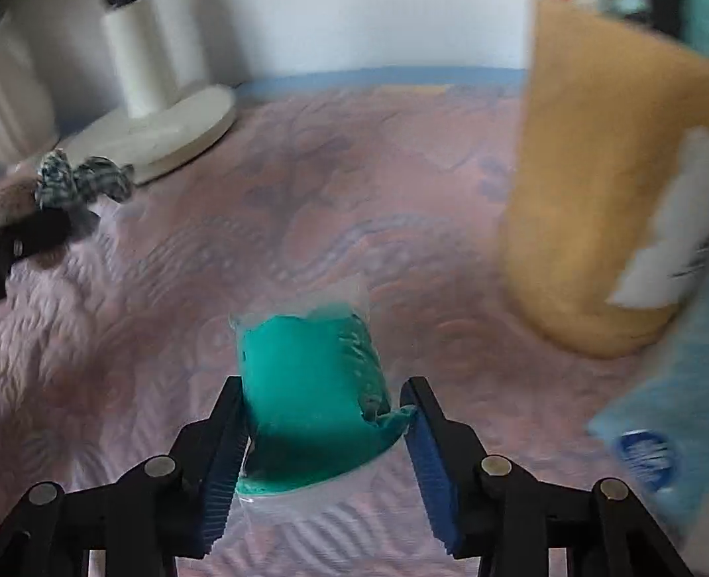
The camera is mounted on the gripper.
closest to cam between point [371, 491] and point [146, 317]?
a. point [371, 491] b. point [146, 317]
a
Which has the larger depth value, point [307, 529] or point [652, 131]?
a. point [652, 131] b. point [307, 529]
b
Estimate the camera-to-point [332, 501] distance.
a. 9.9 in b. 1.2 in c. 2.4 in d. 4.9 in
d
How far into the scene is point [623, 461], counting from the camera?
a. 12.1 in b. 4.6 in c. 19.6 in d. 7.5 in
b
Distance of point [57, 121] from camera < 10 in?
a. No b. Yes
a
